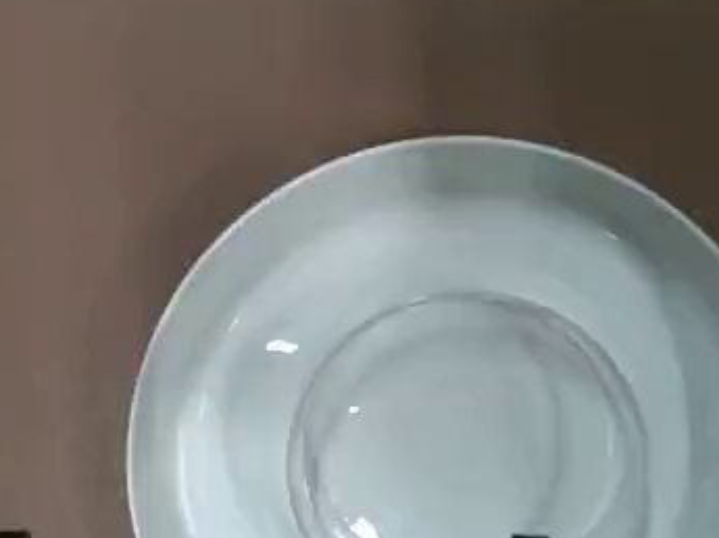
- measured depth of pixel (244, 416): 23.5 cm
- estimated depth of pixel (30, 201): 24.6 cm
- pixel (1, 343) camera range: 24.7 cm
